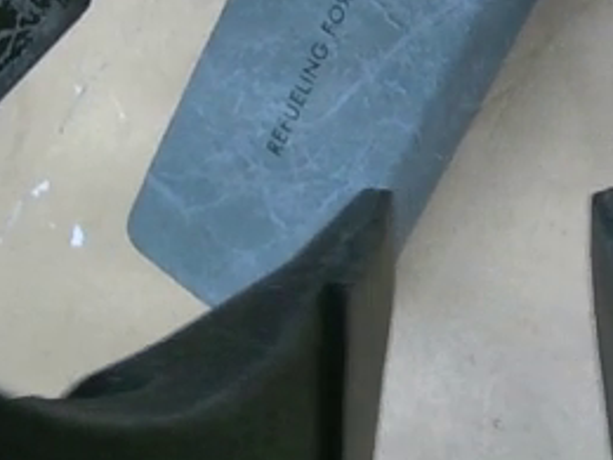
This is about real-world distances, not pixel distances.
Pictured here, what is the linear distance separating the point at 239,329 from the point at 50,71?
0.830 feet

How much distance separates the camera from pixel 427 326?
0.869 feet

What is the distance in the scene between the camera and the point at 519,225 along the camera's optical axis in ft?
0.811

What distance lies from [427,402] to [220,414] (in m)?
0.208

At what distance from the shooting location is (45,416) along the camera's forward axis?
0.047 metres

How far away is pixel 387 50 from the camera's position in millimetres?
224

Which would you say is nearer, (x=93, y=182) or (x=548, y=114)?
(x=548, y=114)

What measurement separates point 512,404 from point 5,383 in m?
0.182

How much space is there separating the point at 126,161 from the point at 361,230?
0.201 metres

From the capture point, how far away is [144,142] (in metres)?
0.309

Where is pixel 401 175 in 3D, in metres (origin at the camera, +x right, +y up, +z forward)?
(0.024, 0.013, 0.231)

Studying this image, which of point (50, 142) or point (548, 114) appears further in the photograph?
point (50, 142)

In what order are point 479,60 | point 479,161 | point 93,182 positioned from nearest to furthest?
point 479,60
point 479,161
point 93,182

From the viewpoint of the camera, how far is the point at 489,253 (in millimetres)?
253

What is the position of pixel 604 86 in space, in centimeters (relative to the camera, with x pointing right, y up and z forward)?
(7.7, 3.7, 23.1)

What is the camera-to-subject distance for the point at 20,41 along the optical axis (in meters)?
0.162

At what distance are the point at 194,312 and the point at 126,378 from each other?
225 mm

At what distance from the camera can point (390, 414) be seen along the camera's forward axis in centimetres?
27.4

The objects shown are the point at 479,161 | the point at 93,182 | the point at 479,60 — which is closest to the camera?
the point at 479,60

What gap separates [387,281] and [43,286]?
0.223 metres

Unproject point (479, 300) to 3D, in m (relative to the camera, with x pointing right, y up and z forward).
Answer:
(0.048, -0.020, 0.256)

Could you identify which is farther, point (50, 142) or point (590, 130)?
point (50, 142)

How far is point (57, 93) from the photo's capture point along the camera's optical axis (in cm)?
32.6
